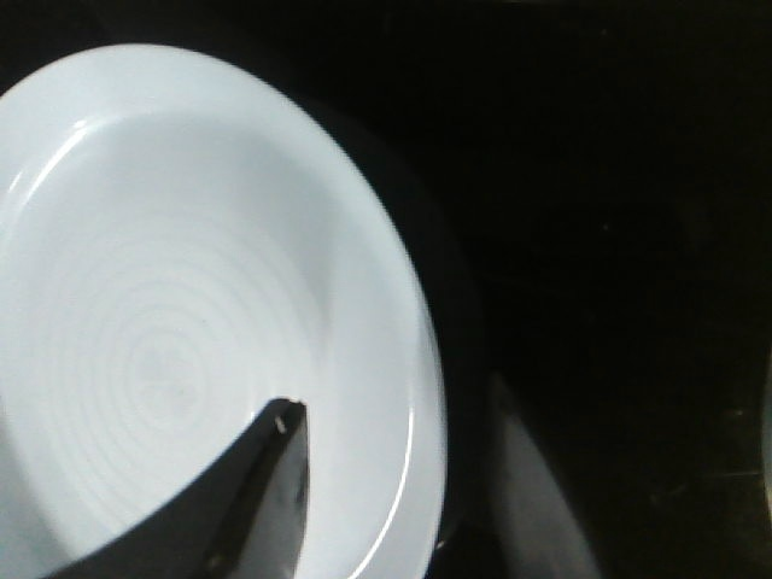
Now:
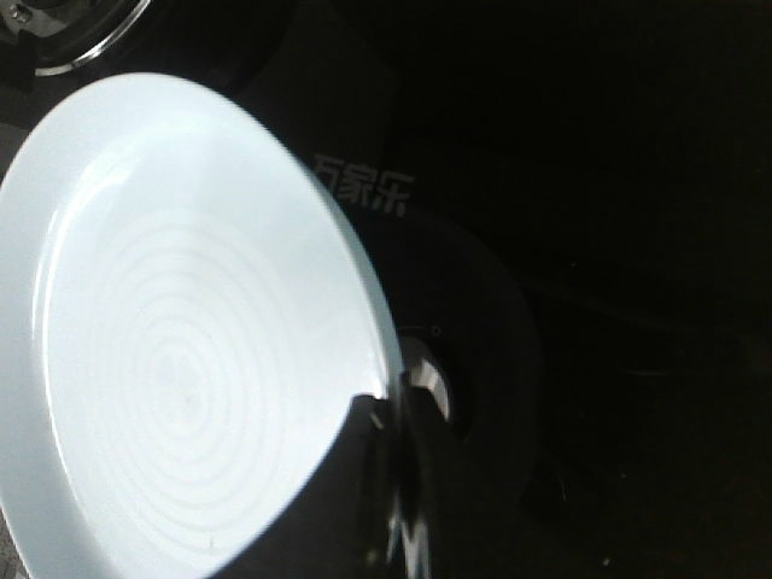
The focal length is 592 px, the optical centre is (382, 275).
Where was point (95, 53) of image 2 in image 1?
out of view
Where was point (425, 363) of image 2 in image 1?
out of view
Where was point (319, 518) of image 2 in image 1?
on the gripper
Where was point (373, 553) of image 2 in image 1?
on the gripper
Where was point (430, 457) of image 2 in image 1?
on the gripper
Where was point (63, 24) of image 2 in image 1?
out of view
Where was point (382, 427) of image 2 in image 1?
on the gripper
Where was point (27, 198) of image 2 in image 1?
out of view
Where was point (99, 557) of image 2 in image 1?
out of view
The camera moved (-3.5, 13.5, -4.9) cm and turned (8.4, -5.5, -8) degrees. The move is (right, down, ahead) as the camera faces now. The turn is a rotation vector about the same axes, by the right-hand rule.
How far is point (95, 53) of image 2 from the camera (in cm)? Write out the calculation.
Match in image 1: out of view, so can't triangulate
Depth: about 29.4 cm
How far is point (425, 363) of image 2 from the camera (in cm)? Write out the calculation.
Match in image 1: out of view, so can't triangulate
Depth: about 17.8 cm
